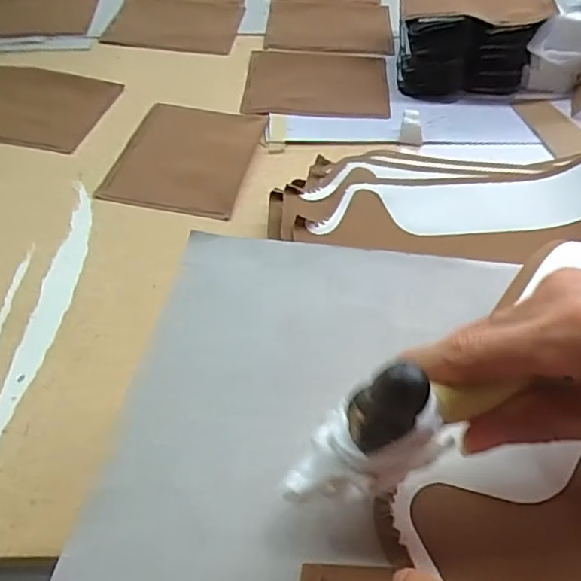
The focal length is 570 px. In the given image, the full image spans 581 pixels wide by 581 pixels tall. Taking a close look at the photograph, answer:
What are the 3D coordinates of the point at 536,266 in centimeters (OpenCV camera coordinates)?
(14.8, -1.4, 34.3)

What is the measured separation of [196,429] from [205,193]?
1.178ft

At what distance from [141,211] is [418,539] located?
1.433ft

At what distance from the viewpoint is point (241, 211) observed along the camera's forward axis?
584mm

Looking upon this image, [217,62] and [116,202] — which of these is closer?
[116,202]

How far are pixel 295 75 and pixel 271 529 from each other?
2.112 ft

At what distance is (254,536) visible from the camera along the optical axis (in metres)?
0.25

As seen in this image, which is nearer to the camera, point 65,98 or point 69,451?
point 69,451

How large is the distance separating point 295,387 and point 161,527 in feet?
0.30

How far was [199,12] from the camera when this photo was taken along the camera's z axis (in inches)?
33.56

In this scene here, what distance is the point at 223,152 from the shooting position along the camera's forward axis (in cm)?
65.1

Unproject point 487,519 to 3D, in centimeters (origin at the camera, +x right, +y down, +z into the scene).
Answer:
(8.7, 10.1, 25.3)

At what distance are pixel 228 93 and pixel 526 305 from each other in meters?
0.59

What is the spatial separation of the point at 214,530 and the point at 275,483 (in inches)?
1.32

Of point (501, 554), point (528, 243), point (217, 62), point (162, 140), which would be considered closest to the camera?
point (501, 554)

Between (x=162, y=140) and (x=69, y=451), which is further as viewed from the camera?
(x=162, y=140)

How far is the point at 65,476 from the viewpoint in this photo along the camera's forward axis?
391mm

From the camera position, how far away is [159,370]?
31.0 centimetres

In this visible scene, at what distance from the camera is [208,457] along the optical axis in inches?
10.91

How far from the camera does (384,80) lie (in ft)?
2.48

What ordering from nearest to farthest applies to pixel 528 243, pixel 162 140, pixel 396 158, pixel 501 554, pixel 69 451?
pixel 501 554 < pixel 69 451 < pixel 528 243 < pixel 396 158 < pixel 162 140

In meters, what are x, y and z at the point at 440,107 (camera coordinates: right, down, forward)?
(0.187, -0.227, 0.712)

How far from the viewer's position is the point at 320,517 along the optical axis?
25.2 centimetres
